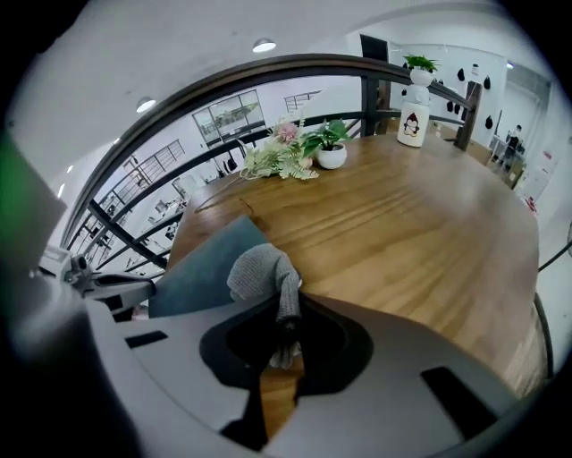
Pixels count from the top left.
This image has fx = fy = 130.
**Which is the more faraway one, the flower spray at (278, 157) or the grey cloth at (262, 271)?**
Looks like the flower spray.

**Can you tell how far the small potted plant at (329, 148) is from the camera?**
Somewhere near 23.5 cm.

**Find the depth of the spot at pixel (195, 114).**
I'd say 359.7 cm.

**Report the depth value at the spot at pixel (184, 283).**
I'd say 14.3 cm.

